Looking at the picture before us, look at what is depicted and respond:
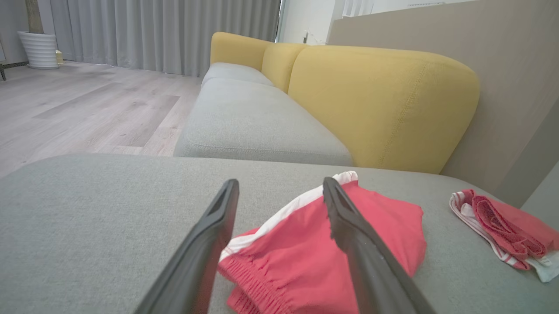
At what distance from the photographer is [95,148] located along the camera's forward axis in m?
1.047

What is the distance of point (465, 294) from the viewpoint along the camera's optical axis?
0.801 feet

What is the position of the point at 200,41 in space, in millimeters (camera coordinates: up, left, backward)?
(1888, 1190, -3166)

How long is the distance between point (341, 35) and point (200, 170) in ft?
5.335

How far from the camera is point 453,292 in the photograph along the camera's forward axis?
0.798 feet

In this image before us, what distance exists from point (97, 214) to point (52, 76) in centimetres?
289.5

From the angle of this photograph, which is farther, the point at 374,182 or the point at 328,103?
the point at 328,103

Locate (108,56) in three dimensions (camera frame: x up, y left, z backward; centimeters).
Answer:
(158.9, 244.8, -295.7)

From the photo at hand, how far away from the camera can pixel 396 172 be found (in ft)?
1.825

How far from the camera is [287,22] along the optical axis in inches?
109.86

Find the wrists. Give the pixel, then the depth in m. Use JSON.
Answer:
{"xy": [502, 222], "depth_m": 0.327}

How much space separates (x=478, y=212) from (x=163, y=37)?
3.861 m

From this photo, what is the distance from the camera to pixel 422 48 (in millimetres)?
892

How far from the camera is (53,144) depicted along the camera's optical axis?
39.92 inches

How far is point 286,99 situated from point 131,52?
10.320 ft

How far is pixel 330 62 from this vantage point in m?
1.017

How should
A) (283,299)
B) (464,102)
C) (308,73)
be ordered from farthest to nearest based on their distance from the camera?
(308,73), (464,102), (283,299)

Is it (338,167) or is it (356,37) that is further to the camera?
(356,37)
